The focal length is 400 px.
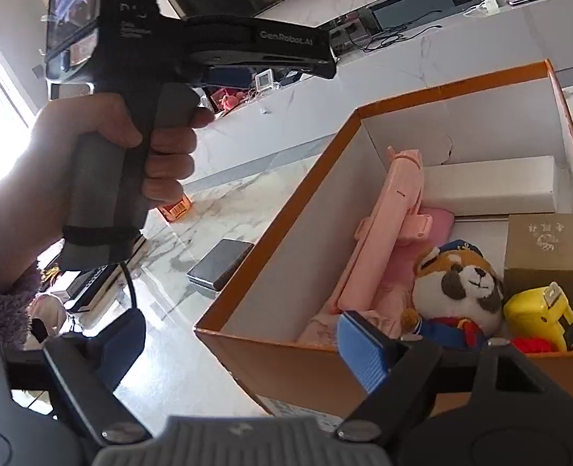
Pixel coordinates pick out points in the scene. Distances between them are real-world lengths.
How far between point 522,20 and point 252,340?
163.4cm

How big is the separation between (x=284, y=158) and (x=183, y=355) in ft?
5.449

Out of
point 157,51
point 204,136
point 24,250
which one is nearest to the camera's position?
point 157,51

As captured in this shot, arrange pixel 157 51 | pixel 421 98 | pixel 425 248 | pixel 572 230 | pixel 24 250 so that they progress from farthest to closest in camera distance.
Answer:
pixel 421 98, pixel 425 248, pixel 572 230, pixel 24 250, pixel 157 51

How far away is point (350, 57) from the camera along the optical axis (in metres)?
1.680

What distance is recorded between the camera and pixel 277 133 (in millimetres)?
2015

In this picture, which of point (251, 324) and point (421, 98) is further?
point (421, 98)

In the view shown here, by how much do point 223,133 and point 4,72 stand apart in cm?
172.4

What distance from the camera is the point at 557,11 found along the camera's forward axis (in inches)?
43.48

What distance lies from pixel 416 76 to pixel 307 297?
1529 mm

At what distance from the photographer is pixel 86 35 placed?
0.482ft

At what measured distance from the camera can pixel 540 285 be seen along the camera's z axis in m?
0.213

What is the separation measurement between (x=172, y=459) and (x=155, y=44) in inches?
6.74

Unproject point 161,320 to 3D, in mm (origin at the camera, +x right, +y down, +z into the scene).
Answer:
(-159, 113, 490)

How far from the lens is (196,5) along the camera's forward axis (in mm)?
1833

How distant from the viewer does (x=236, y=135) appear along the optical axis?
83.66 inches

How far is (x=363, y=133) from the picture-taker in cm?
40.1

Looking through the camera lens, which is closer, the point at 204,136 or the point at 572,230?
the point at 572,230

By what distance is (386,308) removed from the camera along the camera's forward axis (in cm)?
27.8

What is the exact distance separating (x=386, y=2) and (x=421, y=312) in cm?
180.6

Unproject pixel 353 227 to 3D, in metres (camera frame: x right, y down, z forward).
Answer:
(0.062, -0.005, 0.366)

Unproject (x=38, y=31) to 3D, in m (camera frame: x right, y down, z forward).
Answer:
(-1.829, -1.526, 2.312)
